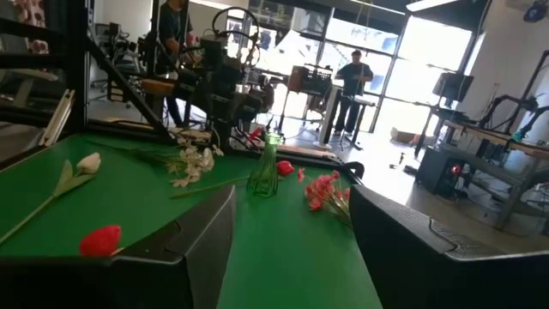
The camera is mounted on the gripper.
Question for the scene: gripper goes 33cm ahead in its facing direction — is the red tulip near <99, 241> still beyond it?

no

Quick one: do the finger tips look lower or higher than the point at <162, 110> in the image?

lower

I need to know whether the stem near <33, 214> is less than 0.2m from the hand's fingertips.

no

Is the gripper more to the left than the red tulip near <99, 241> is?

no

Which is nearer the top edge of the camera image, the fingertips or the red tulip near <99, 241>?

the fingertips

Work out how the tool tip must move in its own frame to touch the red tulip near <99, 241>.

left: 21.6cm / down: 15.8cm / forward: 17.2cm

